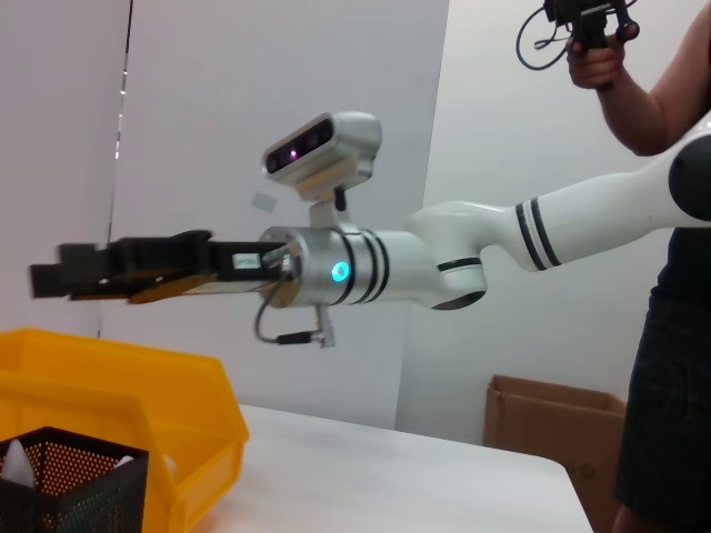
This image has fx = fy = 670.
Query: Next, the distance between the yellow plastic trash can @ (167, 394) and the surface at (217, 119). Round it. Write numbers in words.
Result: Seventeen inches.
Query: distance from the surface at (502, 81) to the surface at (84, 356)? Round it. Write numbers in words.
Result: Ninety-one inches.
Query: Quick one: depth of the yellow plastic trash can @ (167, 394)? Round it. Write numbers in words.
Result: Twenty-three inches.
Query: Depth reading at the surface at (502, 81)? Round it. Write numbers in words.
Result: One hundred two inches.
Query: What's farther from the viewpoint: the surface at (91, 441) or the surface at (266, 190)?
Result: The surface at (266, 190).
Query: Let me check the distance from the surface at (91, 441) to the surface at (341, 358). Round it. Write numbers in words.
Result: Twenty inches.
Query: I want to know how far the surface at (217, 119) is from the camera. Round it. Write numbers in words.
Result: Thirty-four inches.
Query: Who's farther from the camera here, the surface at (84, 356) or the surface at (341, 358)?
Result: The surface at (341, 358).
